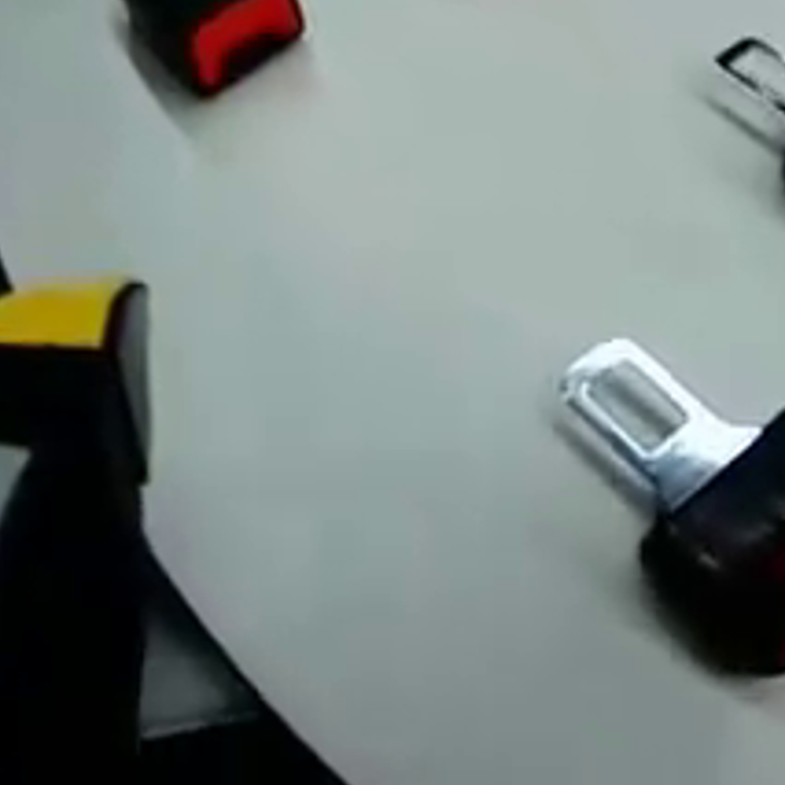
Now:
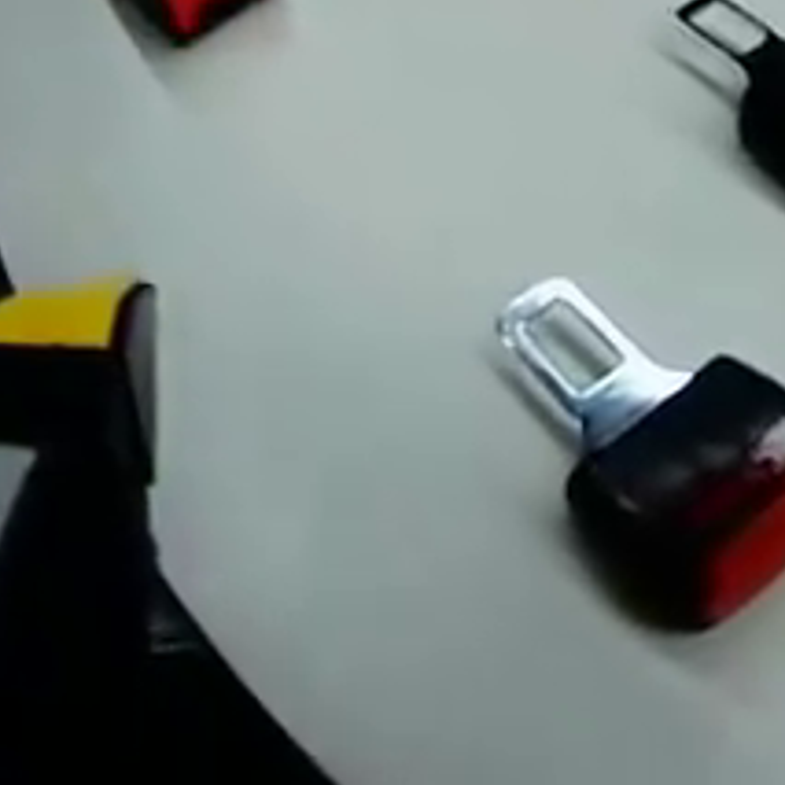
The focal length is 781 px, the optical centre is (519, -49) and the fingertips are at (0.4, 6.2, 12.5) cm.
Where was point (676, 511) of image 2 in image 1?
[756, 565]
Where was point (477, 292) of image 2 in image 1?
[526, 352]
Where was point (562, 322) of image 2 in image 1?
[625, 383]
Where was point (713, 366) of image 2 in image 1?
[781, 420]
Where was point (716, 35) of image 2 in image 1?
[757, 80]
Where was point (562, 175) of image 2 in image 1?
[609, 229]
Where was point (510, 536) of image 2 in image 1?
[578, 595]
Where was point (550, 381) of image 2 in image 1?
[618, 442]
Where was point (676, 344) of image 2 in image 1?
[740, 399]
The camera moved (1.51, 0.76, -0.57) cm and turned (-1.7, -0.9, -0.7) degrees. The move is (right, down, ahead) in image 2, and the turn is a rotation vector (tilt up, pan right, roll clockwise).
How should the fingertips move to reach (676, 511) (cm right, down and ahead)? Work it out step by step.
In image 1: (756, 565)
Lens distortion: too large to triangulate
Depth ≈ 11.4 cm
Right of the camera ≈ 2.9 cm
Down from the camera ≈ 10.3 cm
From the fingertips = (right, down, depth) − fingertips = (2.9, 10.3, 11.4) − (0.4, 6.2, 12.5) = (2.5, 4.1, -1.1) cm
Between the fingers? no
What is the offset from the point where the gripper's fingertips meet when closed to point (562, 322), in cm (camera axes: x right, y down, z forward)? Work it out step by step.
In image 1: (625, 383)
Lens distortion: too large to triangulate
Depth ≈ 17.7 cm
Right of the camera ≈ 1.0 cm
Down from the camera ≈ 9.1 cm
From the fingertips = (right, down, depth) − fingertips = (1.0, 9.1, 17.7) − (0.4, 6.2, 12.5) = (0.6, 2.9, 5.2) cm
Between the fingers? no
